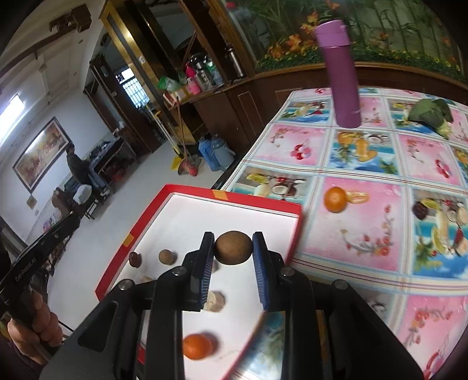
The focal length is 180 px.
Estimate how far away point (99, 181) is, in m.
2.641
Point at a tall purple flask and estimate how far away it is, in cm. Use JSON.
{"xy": [342, 73], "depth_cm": 22.5}
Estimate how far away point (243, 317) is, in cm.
15.8
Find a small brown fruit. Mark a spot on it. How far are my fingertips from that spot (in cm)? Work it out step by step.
Where the fingertips would meet: at (233, 242), depth ≈ 12.9 cm
Small brown fruit: at (167, 256), depth ≈ 22.7 cm
Forward = object depth - fingertip depth = 22.7 - 12.9 = 9.8 cm
Right of the fingertips ≈ -9.0 cm
Down from the fingertips ≈ 5.2 cm
Distance = sqrt(forward^2 + right^2 + down^2) = sqrt(9.8^2 + (-9.0)^2 + 5.2^2) = 14.3 cm
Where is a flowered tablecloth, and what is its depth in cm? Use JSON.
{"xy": [366, 234], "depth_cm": 16.4}
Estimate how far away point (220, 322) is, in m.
0.161
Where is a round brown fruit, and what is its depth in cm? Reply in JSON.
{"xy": [233, 248], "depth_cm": 11.0}
